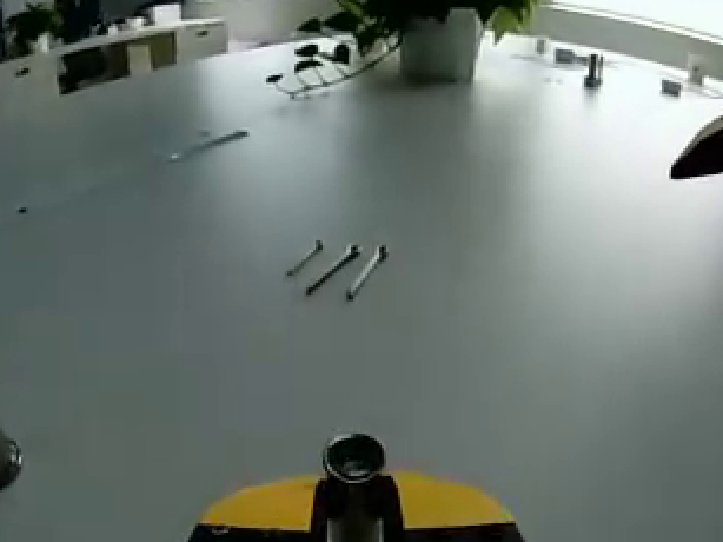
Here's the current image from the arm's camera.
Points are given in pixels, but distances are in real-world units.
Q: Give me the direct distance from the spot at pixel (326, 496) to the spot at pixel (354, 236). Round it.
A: 23 centimetres
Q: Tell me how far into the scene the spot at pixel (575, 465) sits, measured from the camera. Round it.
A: 17 centimetres
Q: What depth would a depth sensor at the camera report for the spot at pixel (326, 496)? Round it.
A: 10 centimetres
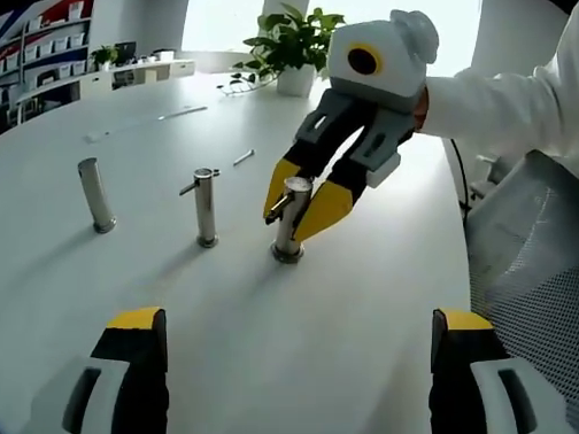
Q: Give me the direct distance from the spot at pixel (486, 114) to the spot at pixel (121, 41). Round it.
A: 579 centimetres
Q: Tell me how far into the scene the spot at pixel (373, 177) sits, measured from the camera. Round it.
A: 16 centimetres
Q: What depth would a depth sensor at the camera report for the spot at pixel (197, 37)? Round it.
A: 292 centimetres
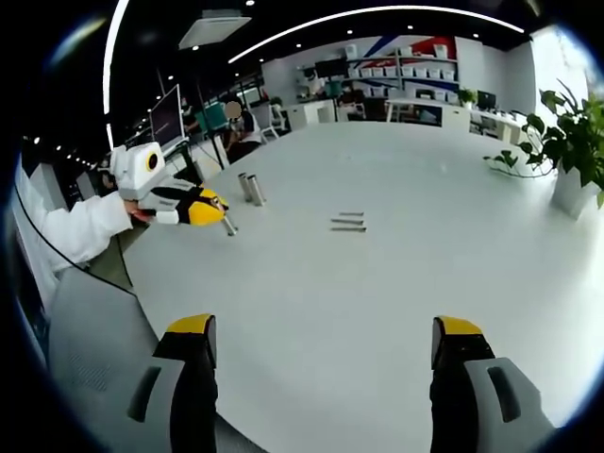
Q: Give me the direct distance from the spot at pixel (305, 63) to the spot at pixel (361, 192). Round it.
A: 585 centimetres
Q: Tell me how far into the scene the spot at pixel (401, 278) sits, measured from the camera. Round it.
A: 21 centimetres
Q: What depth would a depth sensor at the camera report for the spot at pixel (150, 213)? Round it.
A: 20 centimetres
